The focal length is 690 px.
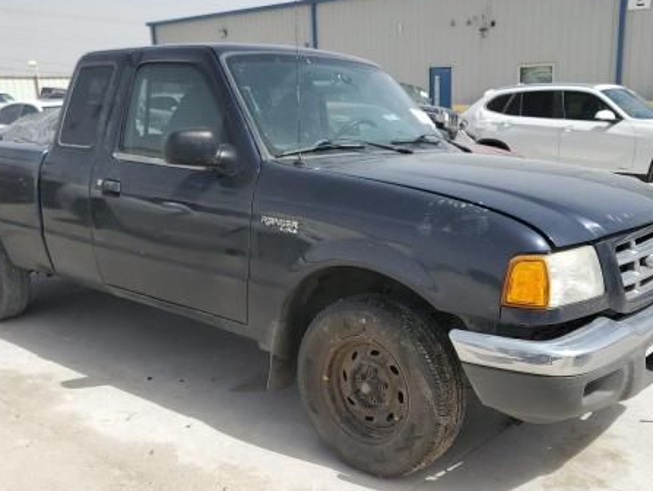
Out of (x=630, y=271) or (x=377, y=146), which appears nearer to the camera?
(x=630, y=271)

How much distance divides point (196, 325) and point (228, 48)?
2.26 metres

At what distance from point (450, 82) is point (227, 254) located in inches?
741

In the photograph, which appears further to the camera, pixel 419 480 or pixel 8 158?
pixel 8 158

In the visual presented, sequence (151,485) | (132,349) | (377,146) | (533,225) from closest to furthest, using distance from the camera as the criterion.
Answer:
1. (533,225)
2. (151,485)
3. (377,146)
4. (132,349)

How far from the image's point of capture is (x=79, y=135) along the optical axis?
4.18 meters

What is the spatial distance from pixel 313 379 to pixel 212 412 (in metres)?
0.89

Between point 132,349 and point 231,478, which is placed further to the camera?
point 132,349

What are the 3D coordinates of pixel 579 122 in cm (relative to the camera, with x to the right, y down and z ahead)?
(375, -183, 1024)

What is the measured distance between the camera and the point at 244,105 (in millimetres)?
3361

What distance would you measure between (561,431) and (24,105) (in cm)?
1404

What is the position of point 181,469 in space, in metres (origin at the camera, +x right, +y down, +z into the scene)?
(-0.66, 1.03, 3.14)

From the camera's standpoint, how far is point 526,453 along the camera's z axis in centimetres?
325

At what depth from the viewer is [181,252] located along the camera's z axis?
3.56m

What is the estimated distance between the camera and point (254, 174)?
322 centimetres

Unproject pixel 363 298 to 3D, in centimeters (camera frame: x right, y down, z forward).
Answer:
(15, 23, 290)

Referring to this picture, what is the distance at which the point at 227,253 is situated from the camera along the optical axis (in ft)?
11.0

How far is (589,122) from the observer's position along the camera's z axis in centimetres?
1016

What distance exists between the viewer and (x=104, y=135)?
4020 millimetres

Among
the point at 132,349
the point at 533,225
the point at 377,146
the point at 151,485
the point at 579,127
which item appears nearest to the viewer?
the point at 533,225

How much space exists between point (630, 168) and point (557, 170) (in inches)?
290

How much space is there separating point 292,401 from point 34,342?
210cm

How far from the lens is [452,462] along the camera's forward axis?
10.4 feet
